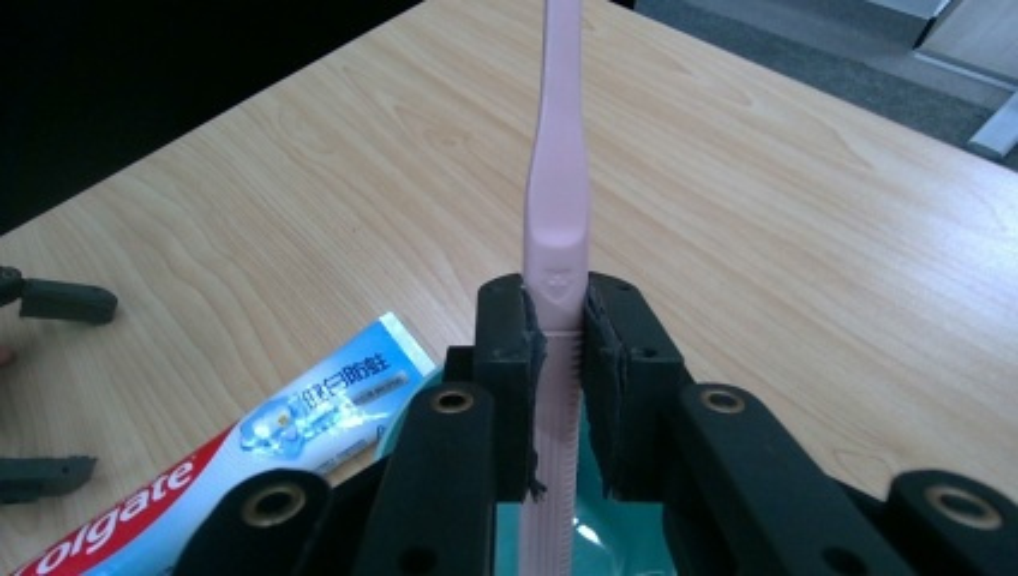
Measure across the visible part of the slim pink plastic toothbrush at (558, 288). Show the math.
True size ≈ 1.0 cm
Edge pixels: (527, 287), (584, 289)
Size in the image = √((584 - 527)² + (289 - 287)²) = 57 px
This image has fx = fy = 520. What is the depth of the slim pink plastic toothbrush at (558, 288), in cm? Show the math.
Depth = focal length × true size / size in the image = 520 × 1.0 / 57 = 9.1 cm
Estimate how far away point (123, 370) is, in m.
0.285
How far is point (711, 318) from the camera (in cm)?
26.6
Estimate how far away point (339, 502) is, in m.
0.061
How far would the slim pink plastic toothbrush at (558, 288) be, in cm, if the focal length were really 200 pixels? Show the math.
Depth = focal length × true size / size in the image = 200 × 1.0 / 57 = 3.5 cm
